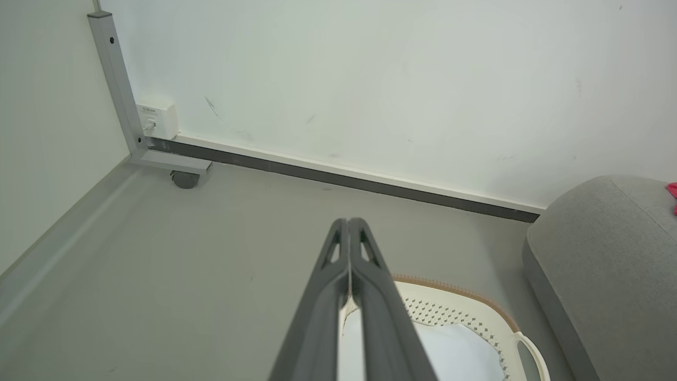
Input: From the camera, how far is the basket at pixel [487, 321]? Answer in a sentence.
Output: The picture puts the basket at pixel [487, 321] at a depth of 45.1 centimetres.
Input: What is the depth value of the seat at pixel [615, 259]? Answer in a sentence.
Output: The picture puts the seat at pixel [615, 259] at a depth of 43.9 centimetres.
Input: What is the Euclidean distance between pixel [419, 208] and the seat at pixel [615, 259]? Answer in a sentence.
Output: The distance of pixel [419, 208] from the seat at pixel [615, 259] is about 47.3 centimetres.
